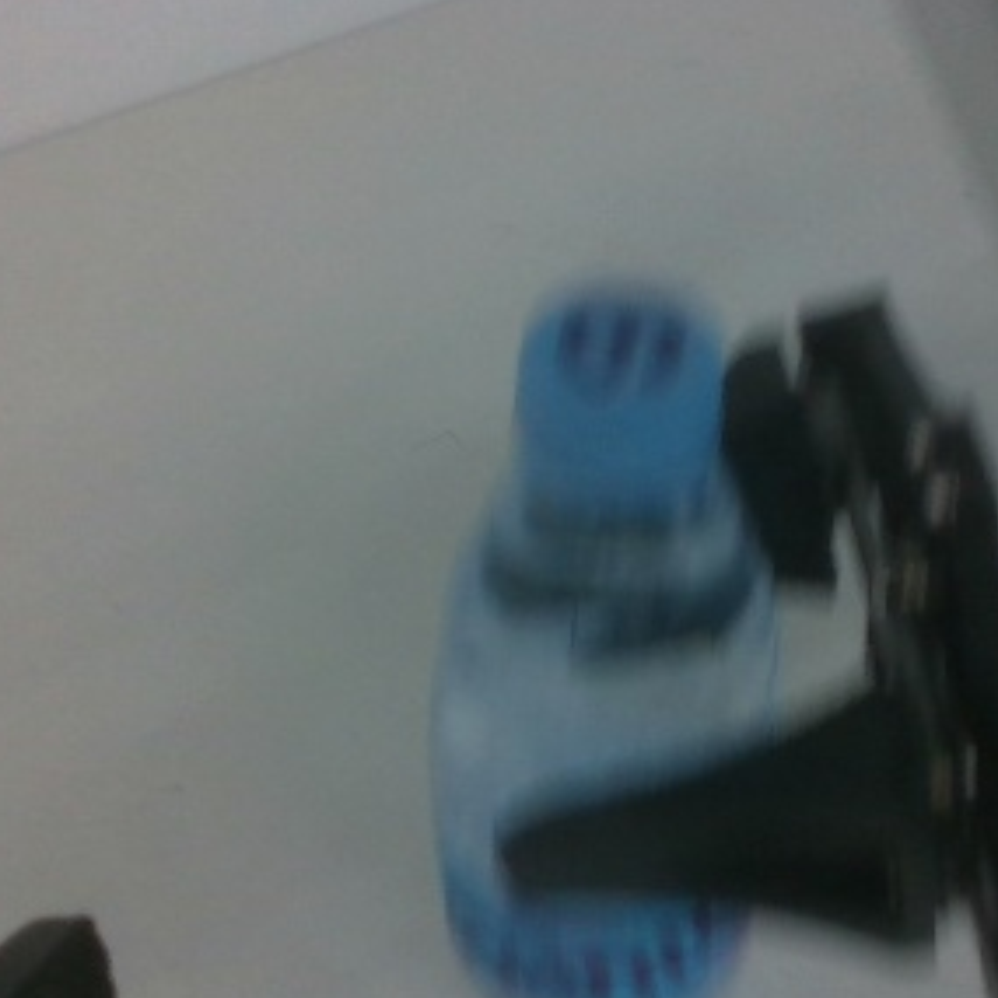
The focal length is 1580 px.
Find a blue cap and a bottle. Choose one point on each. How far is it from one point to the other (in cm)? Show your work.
Blue cap: at (618, 407), depth ≈ 26.0 cm
Bottle: at (611, 635), depth ≈ 27.5 cm
Gap across the image ≈ 3.8 cm
Depth gap = 27.5 − 26.0 = 1.5 cm
Distance = √(gap across the image² + depth gap²) = √(3.8² + 1.5²) = 4.1 cm
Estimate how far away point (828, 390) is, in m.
0.29
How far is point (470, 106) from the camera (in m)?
0.62
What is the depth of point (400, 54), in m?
0.65
